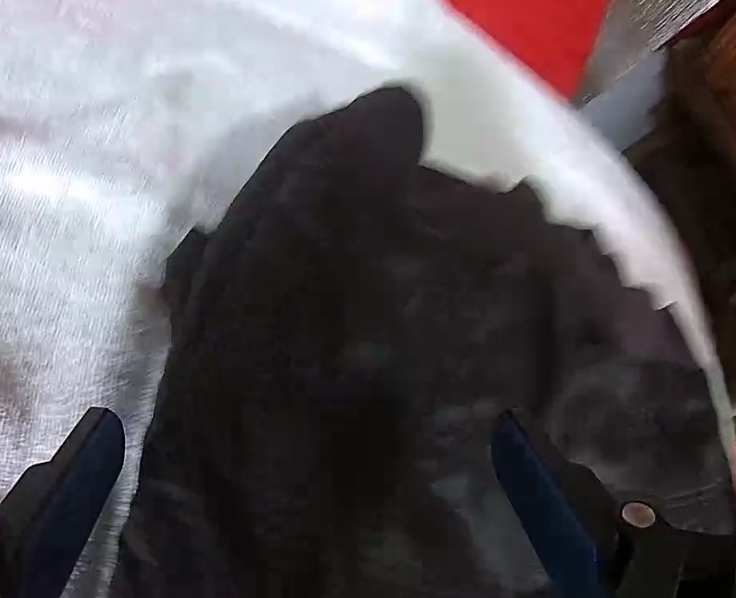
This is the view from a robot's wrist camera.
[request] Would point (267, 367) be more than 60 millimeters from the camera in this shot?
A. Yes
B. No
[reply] A
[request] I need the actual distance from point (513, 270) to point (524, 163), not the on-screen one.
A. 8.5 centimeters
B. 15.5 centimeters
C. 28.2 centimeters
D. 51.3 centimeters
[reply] C
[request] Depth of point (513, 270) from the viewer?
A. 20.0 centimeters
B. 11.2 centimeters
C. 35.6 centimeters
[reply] A
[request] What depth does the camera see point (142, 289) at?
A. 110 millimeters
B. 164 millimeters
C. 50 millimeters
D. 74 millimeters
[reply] B
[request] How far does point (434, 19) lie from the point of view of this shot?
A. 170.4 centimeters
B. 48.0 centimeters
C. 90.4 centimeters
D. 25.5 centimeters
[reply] B
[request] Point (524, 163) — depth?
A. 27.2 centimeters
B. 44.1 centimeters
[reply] B
